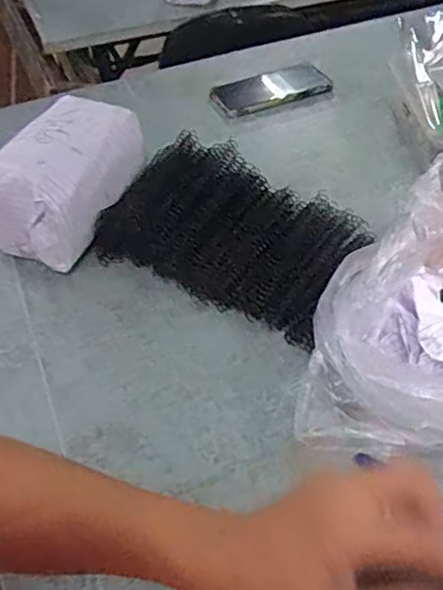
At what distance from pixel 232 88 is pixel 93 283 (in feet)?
1.470

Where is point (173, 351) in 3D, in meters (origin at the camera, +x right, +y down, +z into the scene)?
(-0.045, 0.054, 0.608)

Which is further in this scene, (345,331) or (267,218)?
(267,218)

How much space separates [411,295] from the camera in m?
0.540

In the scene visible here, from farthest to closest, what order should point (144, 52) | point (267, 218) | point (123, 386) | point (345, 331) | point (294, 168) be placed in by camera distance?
point (144, 52)
point (294, 168)
point (267, 218)
point (123, 386)
point (345, 331)

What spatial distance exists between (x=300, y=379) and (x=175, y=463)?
0.130 m

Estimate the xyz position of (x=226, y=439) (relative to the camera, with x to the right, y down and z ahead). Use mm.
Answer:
(5, 121, 534)

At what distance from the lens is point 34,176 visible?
64.1 cm

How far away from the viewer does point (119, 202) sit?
700 mm

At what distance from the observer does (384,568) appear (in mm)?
281

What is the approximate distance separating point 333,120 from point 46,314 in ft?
1.607

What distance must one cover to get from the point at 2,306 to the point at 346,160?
46.0 centimetres

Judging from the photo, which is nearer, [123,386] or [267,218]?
[123,386]

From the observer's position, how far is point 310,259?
0.641 m

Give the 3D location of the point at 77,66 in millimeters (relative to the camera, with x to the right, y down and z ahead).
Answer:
(-396, -630, 1719)

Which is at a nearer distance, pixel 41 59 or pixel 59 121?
pixel 59 121

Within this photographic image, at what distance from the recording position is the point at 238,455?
521 millimetres

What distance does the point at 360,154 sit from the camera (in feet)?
2.647

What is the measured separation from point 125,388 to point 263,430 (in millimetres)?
137

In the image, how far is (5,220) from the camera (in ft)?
2.238

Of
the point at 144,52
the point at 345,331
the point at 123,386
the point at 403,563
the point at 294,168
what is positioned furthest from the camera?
the point at 144,52

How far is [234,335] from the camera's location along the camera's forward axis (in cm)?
61.4

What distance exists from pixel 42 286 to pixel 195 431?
0.861 ft
